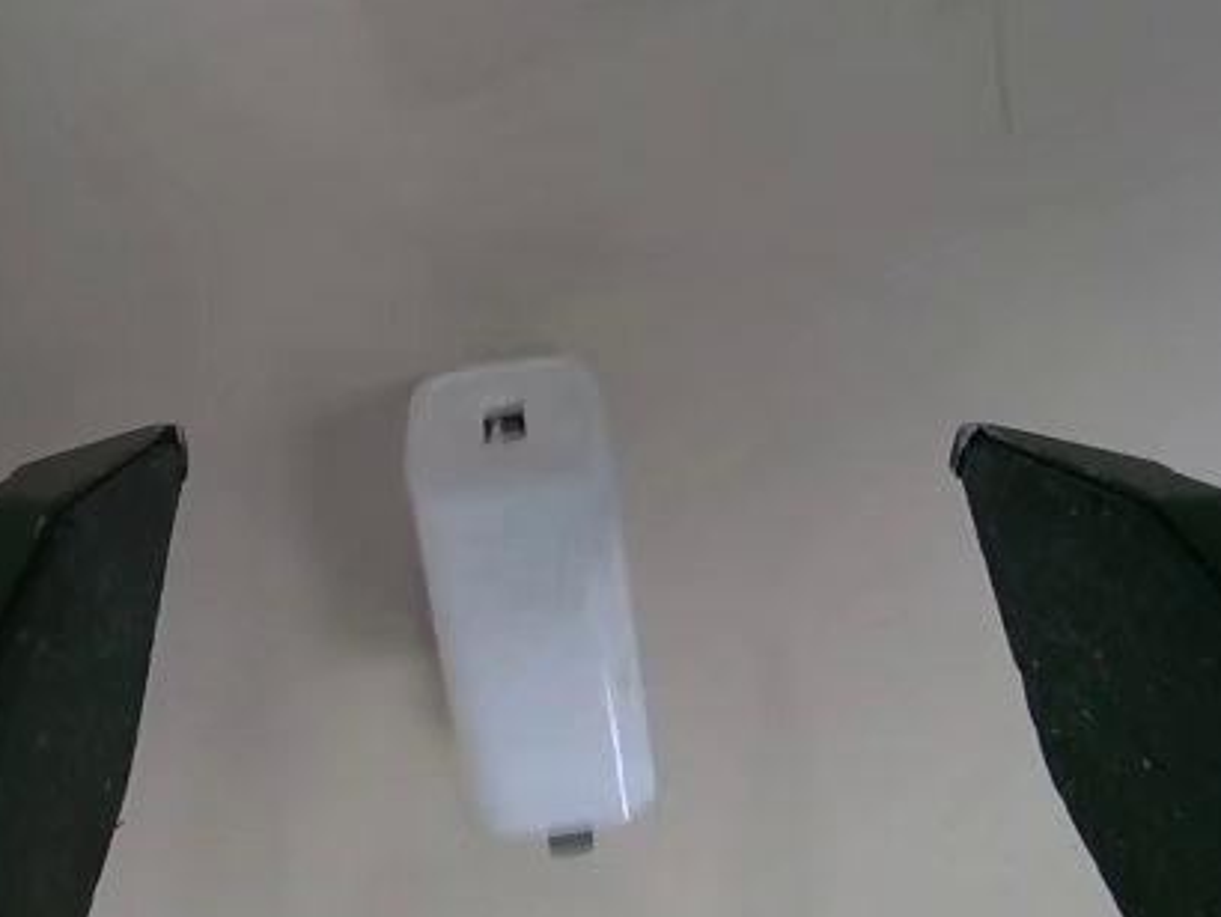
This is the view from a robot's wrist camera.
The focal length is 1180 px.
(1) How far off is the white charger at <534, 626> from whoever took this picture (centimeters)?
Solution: I'd say 13.4 centimeters.
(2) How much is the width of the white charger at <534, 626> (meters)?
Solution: Looks like 0.023 meters.
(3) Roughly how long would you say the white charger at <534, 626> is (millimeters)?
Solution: I'd say 60 millimeters.
